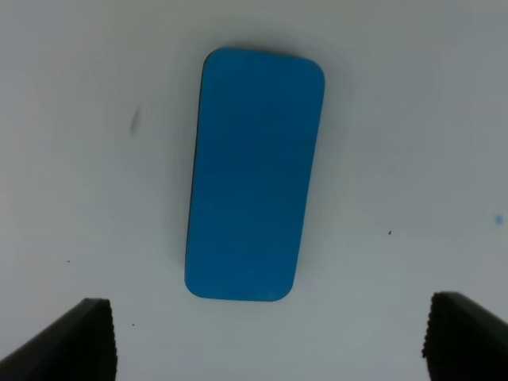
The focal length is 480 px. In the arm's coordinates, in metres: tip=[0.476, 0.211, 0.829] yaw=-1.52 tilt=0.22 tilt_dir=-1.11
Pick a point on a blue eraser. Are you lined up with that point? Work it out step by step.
Blue eraser: at (254, 175)
Where the gripper would land: (226, 208)
Offset right in the image ~ 0.012 m
Offset up in the image ~ 0.013 m
Image right, in the arm's axes = (cos(yaw), sin(yaw)) = (cos(-1.52), sin(-1.52)) = (0.051, -0.999)
Image up, in the arm's axes = (-sin(yaw), cos(yaw)) = (0.999, 0.051)
Move = offset right * image right + offset up * image up = 0.012 * (0.051, -0.999) + 0.013 * (0.999, 0.051) = (0.014, -0.011) m
Goal = tip + move = (0.476, 0.211) + (0.014, -0.011) = (0.490, 0.200) m
Length of the move = sqrt(0.014**2 + (-0.011)**2) = 0.018 m
Lined up (within 0.02 m)? 0.018 < 0.02, so yes
